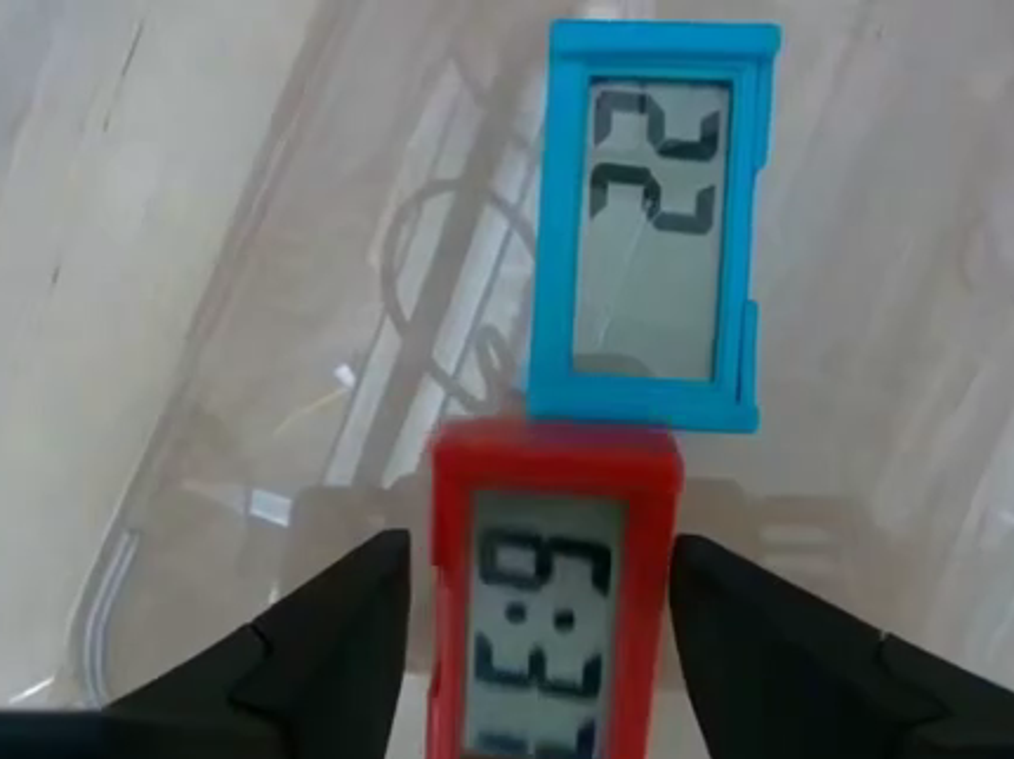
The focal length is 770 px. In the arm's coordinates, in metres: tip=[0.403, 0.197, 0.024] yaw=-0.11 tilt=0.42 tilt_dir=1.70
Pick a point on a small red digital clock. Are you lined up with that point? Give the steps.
Small red digital clock: at (552, 623)
Going straight down, the gripper lands at: (537, 563)
Gap right in the picture ≈ 0.002 m
Gap up in the picture ≈ -0.009 m
Picture right, in the arm's axes = (cos(yaw), sin(yaw)) = (cos(-0.11), sin(-0.11)) = (0.994, -0.110)
Picture up, in the arm's axes = (-sin(yaw), cos(yaw)) = (0.110, 0.994)
Move = gap right · picture right + gap up · picture up = 0.002 · (0.994, -0.110) + (-0.009) · (0.110, 0.994) = (0.001, -0.009) m
Goal = tip + move = (0.403, 0.197) + (0.001, -0.009) = (0.404, 0.188) m
Length of the move = √(0.001² + (-0.009)²) = 0.009 m
Lined up (within 0.02 m)? 0.009 < 0.02, so yes
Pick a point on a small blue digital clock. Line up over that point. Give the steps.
Small blue digital clock: at (654, 225)
Going straight down, the gripper lands at: (537, 563)
Gap right in the picture ≈ 0.018 m
Gap up in the picture ≈ 0.052 m
Picture right, in the arm's axes = (cos(yaw), sin(yaw)) = (cos(-0.11), sin(-0.11)) = (0.994, -0.110)
Picture up, in the arm's axes = (-sin(yaw), cos(yaw)) = (0.110, 0.994)
Move = gap right · picture right + gap up · picture up = 0.018 · (0.994, -0.110) + 0.052 · (0.110, 0.994) = (0.024, 0.050) m
Goal = tip + move = (0.403, 0.197) + (0.024, 0.050) = (0.427, 0.247) m
Length of the move = √(0.024² + 0.050²) = 0.055 m
Lined up to begin with (within 0.02 m)? 0.055 ≥ 0.02, so no
